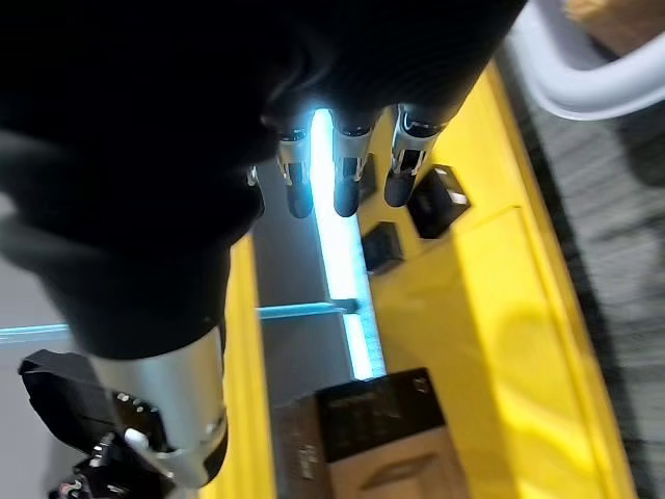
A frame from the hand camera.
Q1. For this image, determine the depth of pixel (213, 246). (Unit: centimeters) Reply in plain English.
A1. The depth of pixel (213, 246) is 6.4 cm.

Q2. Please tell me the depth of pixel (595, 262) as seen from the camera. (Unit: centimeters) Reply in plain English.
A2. Relative to the camera, pixel (595, 262) sits at a depth of 54.7 cm.

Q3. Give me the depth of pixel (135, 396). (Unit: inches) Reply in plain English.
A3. The estimated depth of pixel (135, 396) from the camera is 3.3 in.

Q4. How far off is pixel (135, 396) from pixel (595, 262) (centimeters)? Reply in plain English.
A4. Measured in 3D, the distance from pixel (595, 262) to pixel (135, 396) is 70.0 cm.

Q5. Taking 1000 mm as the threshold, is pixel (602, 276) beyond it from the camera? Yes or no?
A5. no

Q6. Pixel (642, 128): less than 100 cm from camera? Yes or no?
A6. yes

